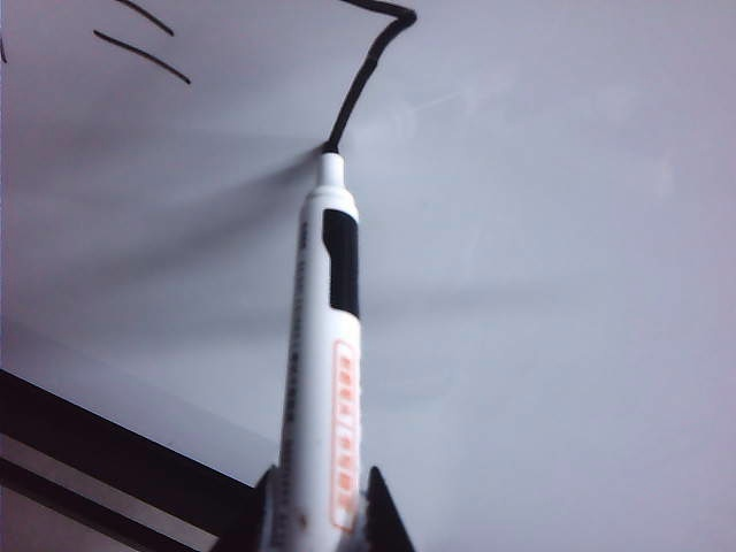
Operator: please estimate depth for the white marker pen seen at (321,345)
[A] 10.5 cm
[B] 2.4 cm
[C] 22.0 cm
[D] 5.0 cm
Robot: [A] 10.5 cm
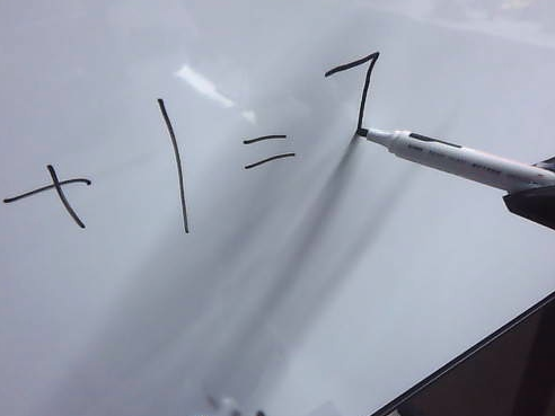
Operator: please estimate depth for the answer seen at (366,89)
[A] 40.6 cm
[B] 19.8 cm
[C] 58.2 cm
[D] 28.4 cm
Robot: [D] 28.4 cm
